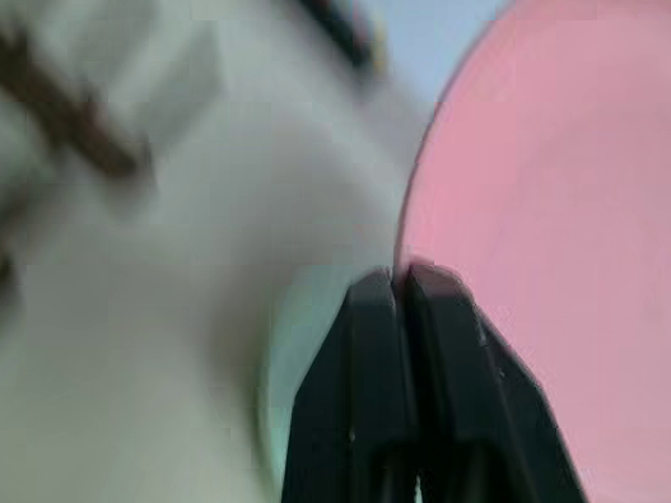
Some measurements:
How far back from the lens is the pink plate at [587, 246]? 13.7 cm
camera to the point at [618, 74] longer than camera to the point at [443, 338]? yes
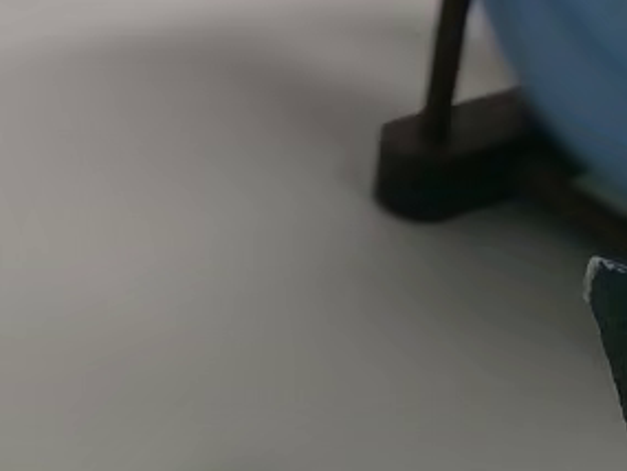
How far back from the lens is the point at [474, 192]? 23.2 cm
